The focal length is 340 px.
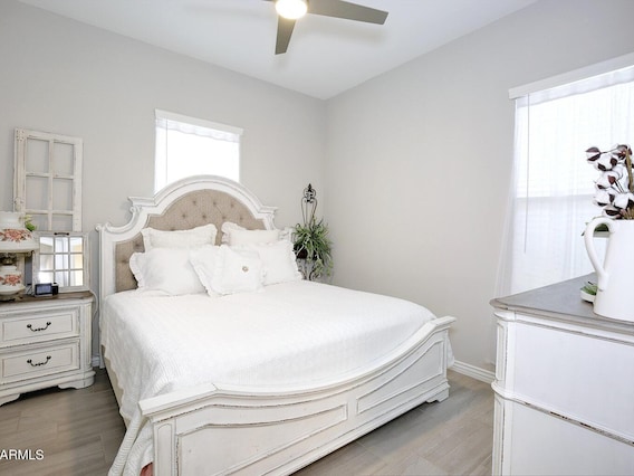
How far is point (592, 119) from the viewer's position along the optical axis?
2.15 meters

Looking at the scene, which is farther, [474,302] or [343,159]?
[343,159]

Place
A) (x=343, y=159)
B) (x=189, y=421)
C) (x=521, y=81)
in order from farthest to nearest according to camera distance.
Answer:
(x=343, y=159)
(x=521, y=81)
(x=189, y=421)

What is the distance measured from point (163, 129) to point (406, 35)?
2324 millimetres

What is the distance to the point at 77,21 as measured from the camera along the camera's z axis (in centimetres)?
273

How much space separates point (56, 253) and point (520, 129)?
11.9 feet

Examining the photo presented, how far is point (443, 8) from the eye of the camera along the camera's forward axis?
8.17ft

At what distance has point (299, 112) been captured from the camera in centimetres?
409

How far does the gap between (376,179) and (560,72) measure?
1.75 m

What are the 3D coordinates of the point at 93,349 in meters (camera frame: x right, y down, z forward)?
(-1.86, 0.92, 2.82)

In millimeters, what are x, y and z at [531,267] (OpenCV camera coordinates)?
(1543, 212, 2406)

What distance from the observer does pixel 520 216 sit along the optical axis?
248cm

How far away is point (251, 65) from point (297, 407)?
3.18 m

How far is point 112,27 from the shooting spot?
9.25ft

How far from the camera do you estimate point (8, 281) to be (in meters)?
2.30

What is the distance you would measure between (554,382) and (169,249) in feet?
8.49

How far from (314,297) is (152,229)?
1.56m

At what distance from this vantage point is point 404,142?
332 centimetres

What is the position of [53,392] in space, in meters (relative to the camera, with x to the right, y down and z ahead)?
(-1.87, 1.09, 2.41)

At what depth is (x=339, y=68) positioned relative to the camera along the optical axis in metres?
3.46

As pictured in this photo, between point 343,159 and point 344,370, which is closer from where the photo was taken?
point 344,370

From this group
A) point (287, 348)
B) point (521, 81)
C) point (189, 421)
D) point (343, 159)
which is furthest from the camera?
point (343, 159)

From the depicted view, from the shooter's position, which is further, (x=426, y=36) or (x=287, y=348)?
(x=426, y=36)
